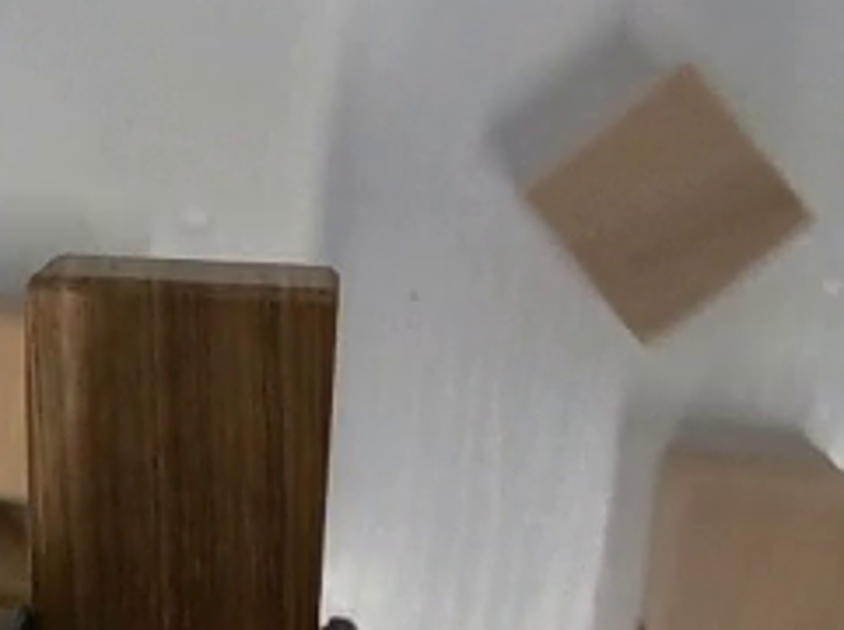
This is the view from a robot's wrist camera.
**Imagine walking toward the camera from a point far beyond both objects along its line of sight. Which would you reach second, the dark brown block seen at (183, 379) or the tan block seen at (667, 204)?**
the dark brown block

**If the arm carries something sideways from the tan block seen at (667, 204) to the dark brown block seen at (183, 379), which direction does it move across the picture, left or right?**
left

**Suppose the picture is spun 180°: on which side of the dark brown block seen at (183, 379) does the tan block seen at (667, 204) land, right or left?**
left

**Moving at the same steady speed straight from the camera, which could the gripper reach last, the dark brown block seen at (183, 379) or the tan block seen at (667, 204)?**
the tan block

